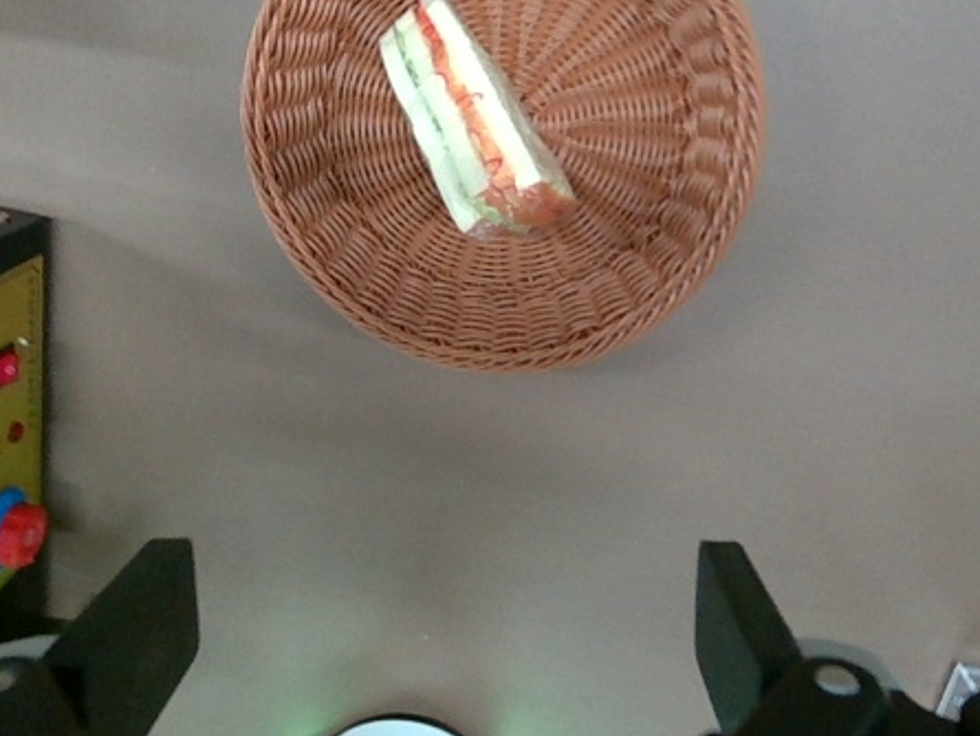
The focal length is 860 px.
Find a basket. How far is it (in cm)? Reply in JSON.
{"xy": [663, 214], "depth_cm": 52.6}
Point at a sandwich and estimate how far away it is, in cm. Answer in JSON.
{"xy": [472, 117], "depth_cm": 43.5}
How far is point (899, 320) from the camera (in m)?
0.562
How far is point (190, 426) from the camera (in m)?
0.608
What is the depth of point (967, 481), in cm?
59.7
